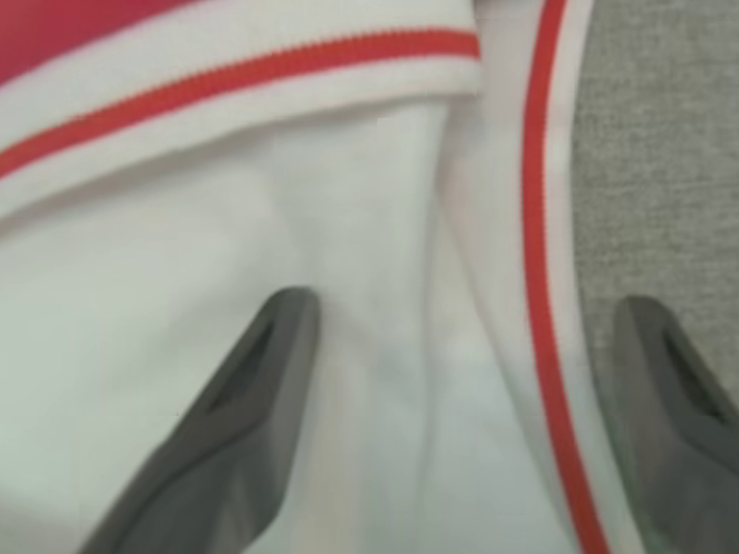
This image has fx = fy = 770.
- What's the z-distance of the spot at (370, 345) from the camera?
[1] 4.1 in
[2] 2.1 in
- 1
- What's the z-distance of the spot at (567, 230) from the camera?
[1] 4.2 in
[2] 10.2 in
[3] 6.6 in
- 1
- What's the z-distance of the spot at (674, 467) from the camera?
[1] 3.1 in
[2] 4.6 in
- 1
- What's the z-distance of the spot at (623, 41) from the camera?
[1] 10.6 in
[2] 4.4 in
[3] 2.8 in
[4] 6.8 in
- 2
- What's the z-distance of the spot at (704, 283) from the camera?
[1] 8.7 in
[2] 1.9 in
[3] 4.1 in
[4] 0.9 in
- 3
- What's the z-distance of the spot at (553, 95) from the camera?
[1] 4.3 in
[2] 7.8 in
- 1
